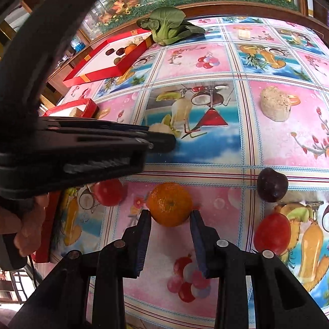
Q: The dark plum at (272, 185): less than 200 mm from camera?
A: Yes
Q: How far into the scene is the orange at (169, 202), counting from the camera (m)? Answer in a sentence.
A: Measured from the camera, the orange at (169, 202) is 0.115 m away.
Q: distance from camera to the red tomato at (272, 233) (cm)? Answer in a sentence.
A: In this image, the depth of the red tomato at (272, 233) is roughly 8.4 cm.
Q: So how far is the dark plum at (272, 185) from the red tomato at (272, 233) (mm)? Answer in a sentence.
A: The actual distance between the dark plum at (272, 185) and the red tomato at (272, 233) is close to 38 mm.
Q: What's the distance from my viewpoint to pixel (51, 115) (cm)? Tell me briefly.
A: Pixel (51, 115) has a depth from the camera of 31.6 cm.
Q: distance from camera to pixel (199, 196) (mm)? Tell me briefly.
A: Pixel (199, 196) lies at roughly 138 mm from the camera.
